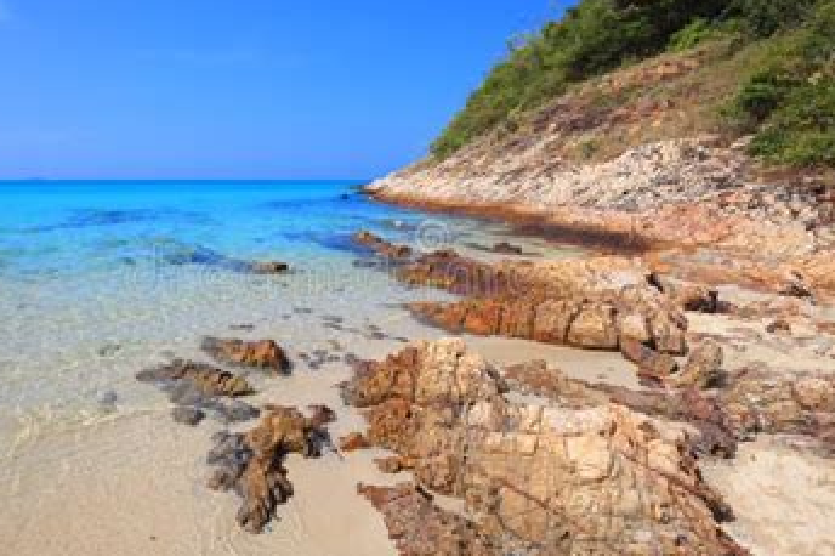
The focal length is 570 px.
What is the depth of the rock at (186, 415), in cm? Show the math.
Edge pixels: (170, 413), (205, 417)
Real span ≈ 35.0 cm
Span in pixels = √((205 - 170)² + (417 - 413)²) = 35 px
Distance = focal length · real span / span in pixels = 570 · 35.0 / 35 = 570.0 cm
